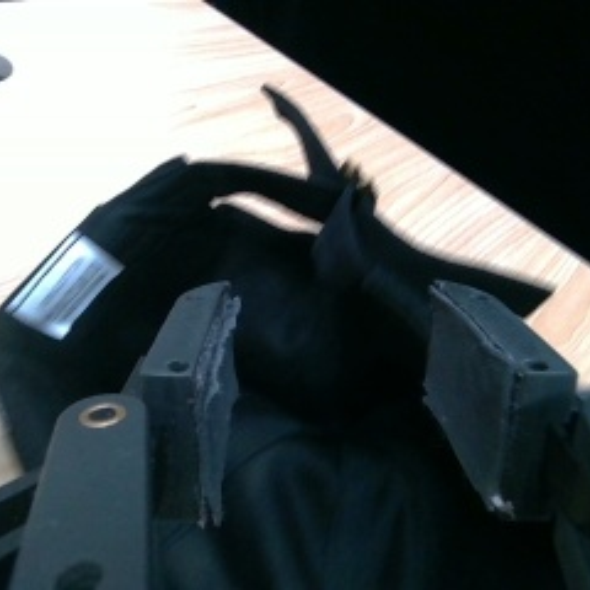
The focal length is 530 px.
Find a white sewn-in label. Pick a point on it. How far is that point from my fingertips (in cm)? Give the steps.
Where the fingertips would meet: at (323, 325), depth ~ 11.2 cm
White sewn-in label: at (65, 286), depth ~ 17.0 cm
Forward = object depth - fingertip depth = 17.0 - 11.2 = 5.8 cm
Right of the fingertips ~ -7.7 cm
Down from the fingertips ~ -0.9 cm
Total distance = sqrt(forward**2 + right**2 + down**2) = sqrt(5.8**2 + (-7.7)**2 + (-0.9)**2) = 9.7 cm
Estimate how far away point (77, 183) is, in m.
0.30
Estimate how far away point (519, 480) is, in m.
0.07
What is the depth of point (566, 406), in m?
0.07
